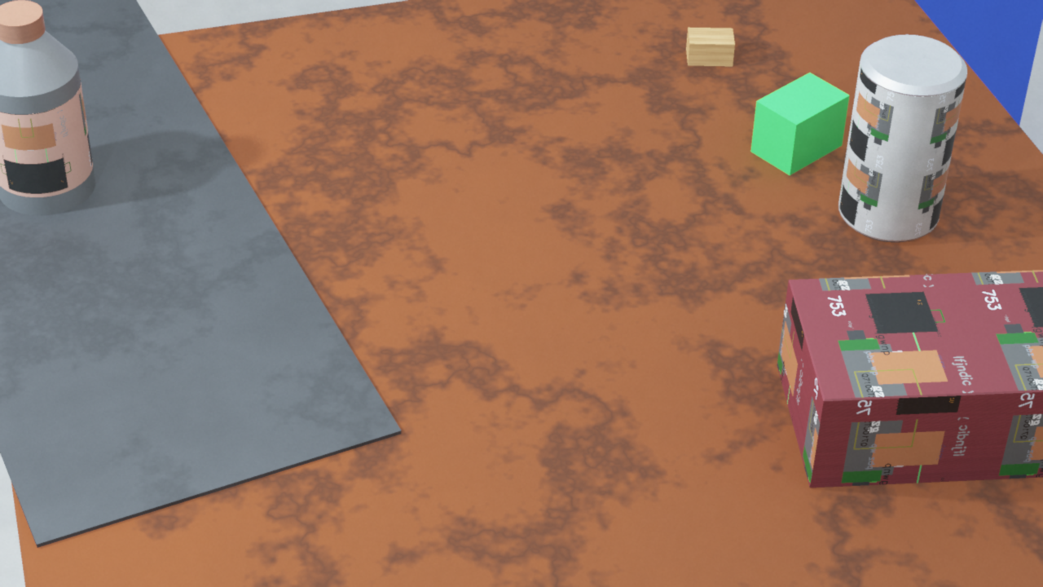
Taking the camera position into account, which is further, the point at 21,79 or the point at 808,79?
the point at 808,79

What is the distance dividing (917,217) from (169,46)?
1.832ft

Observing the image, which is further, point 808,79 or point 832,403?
point 808,79

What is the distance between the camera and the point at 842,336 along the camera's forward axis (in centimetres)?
111.5

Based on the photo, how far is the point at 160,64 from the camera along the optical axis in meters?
1.430

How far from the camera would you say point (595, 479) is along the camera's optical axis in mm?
1121

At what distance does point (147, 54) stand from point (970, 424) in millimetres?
670

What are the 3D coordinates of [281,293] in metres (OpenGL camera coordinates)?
(-0.150, 0.000, -1.237)

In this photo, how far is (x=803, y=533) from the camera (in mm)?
1092

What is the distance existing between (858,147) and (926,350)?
0.649 ft

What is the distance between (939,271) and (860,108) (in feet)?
0.386

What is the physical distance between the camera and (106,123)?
137.3cm

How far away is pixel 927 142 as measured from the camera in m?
1.237

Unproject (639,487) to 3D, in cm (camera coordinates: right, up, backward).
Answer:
(6.6, -10.9, -111.7)

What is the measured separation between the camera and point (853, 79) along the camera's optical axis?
1.437m

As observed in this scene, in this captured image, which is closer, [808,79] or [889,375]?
[889,375]

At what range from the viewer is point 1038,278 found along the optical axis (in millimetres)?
1158
